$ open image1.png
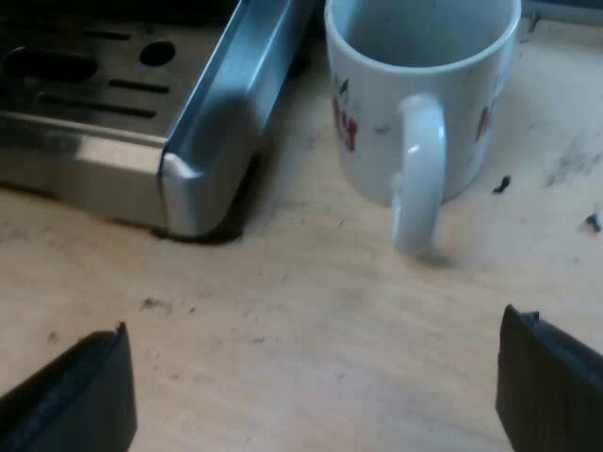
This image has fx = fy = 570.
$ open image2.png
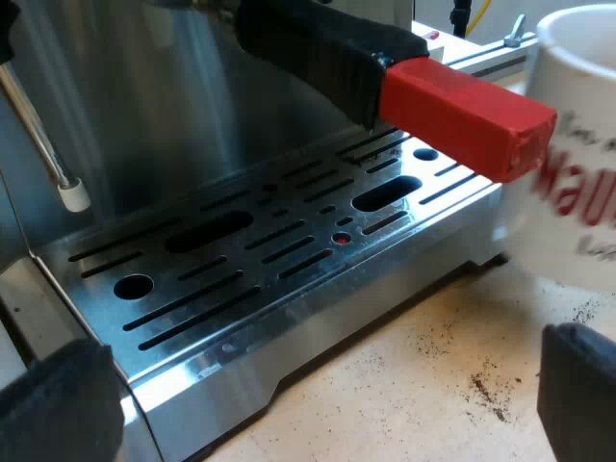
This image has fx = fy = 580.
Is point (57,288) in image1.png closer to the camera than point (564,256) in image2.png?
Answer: No.
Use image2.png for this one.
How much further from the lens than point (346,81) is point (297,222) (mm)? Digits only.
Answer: 161
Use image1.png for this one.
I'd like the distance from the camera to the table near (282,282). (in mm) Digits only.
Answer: 296
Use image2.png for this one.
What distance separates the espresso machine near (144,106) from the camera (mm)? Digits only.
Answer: 312
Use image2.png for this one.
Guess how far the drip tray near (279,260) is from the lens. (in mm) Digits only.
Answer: 310
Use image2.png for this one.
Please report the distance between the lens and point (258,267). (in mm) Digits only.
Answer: 304
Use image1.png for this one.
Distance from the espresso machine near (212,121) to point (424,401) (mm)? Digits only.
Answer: 166
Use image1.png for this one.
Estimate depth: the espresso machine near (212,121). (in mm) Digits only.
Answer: 285
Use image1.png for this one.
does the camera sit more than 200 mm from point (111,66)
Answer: Yes.
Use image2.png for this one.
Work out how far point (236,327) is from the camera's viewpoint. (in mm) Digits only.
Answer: 271
